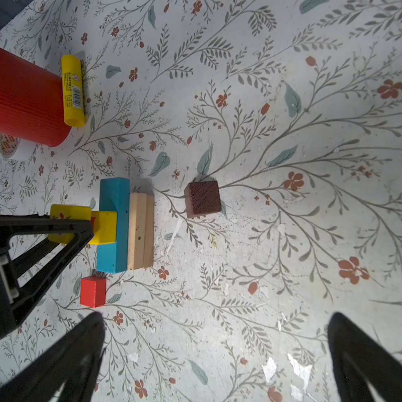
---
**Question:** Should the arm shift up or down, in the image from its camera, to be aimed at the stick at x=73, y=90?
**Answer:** up

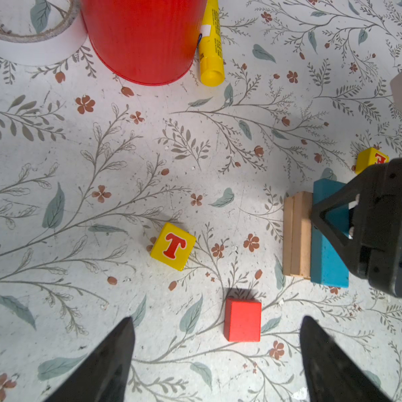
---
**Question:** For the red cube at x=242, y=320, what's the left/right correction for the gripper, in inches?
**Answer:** right: 1.0 inches

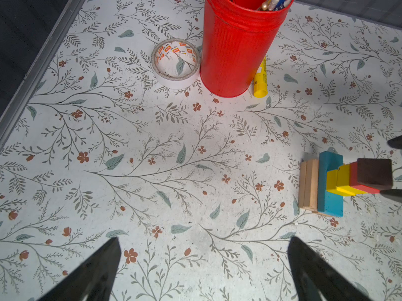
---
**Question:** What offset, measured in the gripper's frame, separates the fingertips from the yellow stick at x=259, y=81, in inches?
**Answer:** right: 4.3 inches, up: 2.1 inches, forward: 11.0 inches

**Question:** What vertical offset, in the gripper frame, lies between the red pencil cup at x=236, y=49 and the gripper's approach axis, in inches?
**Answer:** up: 3.9 inches

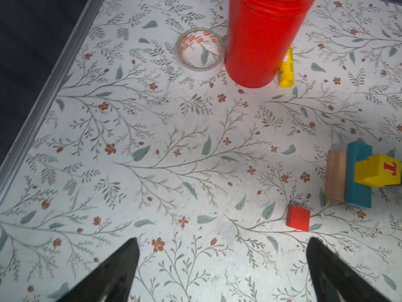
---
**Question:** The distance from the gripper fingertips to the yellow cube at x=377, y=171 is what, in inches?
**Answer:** about 9.2 inches

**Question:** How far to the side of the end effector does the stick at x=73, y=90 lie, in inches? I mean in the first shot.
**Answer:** left: 7.9 inches

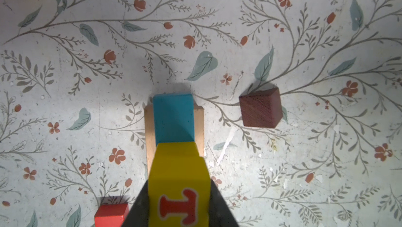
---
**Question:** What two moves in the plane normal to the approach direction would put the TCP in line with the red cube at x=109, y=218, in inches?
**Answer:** left: 2.6 inches, down: 3.4 inches

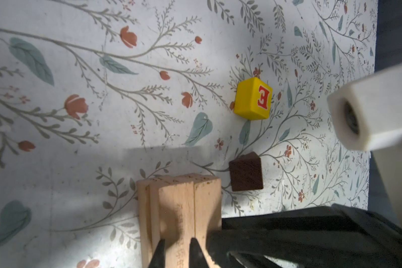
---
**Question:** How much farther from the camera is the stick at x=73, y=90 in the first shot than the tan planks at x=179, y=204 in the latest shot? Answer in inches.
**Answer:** 8.7 inches

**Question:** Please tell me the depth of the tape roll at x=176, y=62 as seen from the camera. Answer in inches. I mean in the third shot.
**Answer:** about 13.5 inches

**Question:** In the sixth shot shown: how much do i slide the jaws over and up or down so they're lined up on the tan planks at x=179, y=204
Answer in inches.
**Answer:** right: 0.1 inches, up: 0.6 inches

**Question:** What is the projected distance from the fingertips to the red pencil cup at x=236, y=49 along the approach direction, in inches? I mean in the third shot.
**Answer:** about 8.0 inches

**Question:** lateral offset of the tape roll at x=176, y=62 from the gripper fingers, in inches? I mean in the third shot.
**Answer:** left: 2.0 inches

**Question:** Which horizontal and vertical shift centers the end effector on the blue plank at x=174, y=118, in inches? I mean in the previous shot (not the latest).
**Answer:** left: 0.1 inches, up: 0.7 inches

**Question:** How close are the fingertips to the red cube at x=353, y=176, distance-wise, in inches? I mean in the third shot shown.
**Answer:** about 8.8 inches

